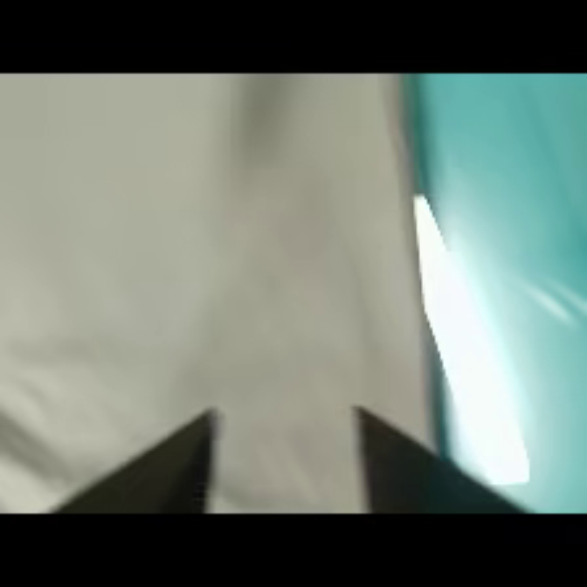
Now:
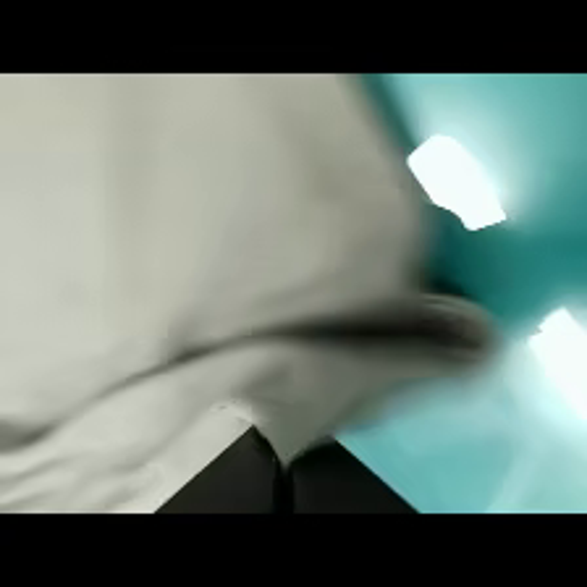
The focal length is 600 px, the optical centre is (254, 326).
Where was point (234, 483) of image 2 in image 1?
on the gripper
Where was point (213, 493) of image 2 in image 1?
on the gripper
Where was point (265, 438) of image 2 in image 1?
on the gripper
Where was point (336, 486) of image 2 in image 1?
on the gripper
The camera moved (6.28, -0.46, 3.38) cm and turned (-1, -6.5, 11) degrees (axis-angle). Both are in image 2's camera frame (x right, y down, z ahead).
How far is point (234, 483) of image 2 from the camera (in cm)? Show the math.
Same point in image 1: it moves with the camera, so can't triangulate
Depth ≈ 11.7 cm
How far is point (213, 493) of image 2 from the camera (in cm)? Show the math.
Same point in image 1: it moves with the camera, so can't triangulate
Depth ≈ 11.3 cm
